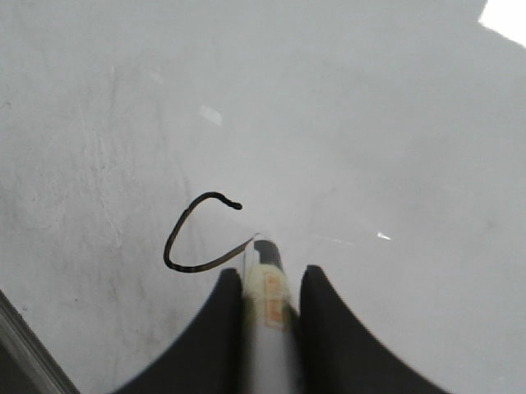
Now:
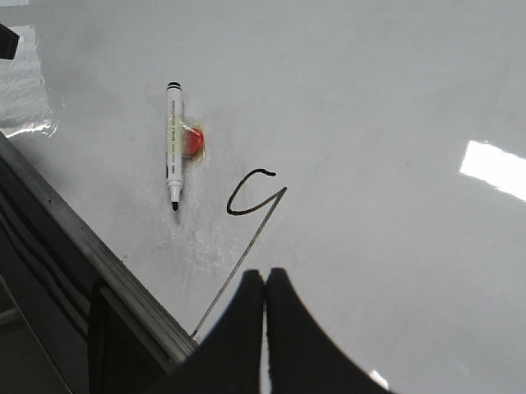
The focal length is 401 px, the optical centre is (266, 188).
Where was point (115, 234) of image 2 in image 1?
[5, 270]
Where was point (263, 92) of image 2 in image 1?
[216, 31]
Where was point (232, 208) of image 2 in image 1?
[172, 259]
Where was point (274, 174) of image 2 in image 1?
[240, 206]
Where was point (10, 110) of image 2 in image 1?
out of view
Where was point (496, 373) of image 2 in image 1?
out of view
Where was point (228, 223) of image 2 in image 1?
[168, 284]
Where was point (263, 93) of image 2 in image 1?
[216, 32]
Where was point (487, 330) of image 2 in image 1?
out of view
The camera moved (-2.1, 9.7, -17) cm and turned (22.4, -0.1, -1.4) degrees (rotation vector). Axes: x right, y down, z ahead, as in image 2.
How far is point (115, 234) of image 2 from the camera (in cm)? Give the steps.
In image 1: (5, 270)
Lens distortion: small
Without the rotation = (5, 270) rotated by (-22.4, 0.1, 1.4) degrees = (-44, 449)
Parallax in y = 449 - 234 = 215 px
Pixels from centre = 449 - 188 = 261 px
Depth = (focal length * move down - pixels from centre * move ahead) / parallax = (401 * 9.7 - 261 * (-17)) / 215 = (3889.7 - (-4437)) / 215 = 8326.7 / 215 = 38.7 cm
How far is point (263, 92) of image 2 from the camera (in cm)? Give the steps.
In image 1: (216, 31)
Lens distortion: small
Without the rotation = (216, 31) rotated by (-22.4, 0.1, 1.4) degrees = (222, 194)
Parallax in y = 194 - 92 = 102 px
Pixels from centre = 194 - 188 = 6 px
Depth = (focal length * move down - pixels from centre * move ahead) / parallax = (401 * 9.7 - 6 * (-17)) / 102 = (3889.7 - (-102)) / 102 = 3991.7 / 102 = 39.1 cm
